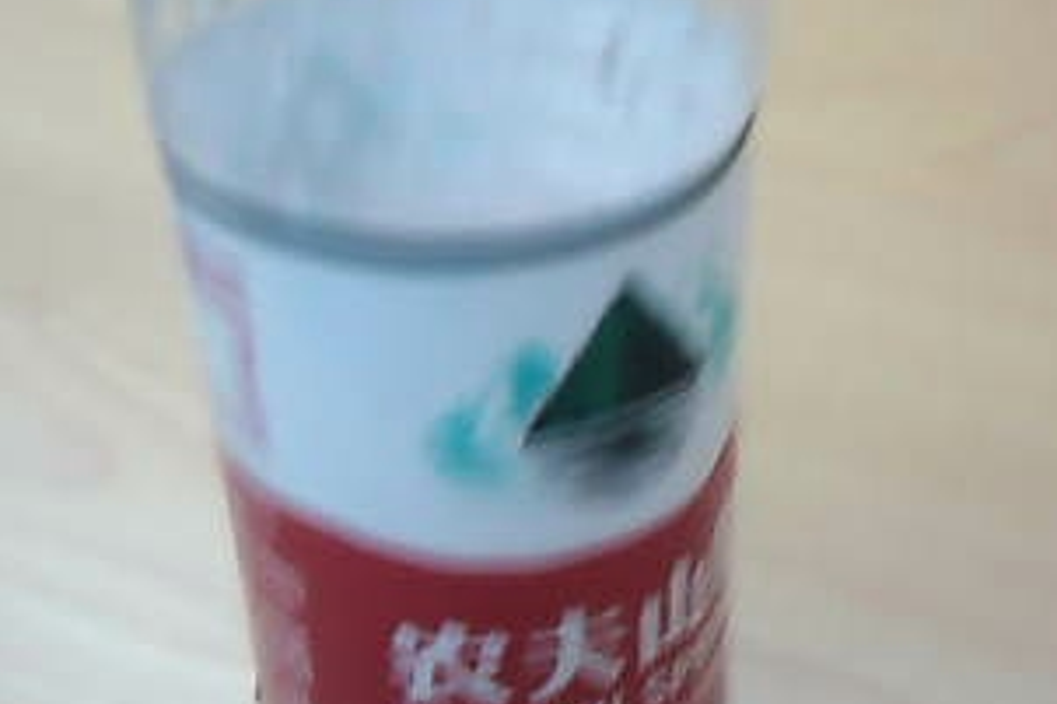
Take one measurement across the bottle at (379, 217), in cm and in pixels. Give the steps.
Physical size ≈ 5.6 cm
Opposite edges: (178, 221), (742, 212)
Size in pixels = √((742 - 178)² + (221 - 212)²) = 564 px
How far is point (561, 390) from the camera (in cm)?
15.3
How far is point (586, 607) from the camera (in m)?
0.17
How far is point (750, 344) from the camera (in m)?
0.33
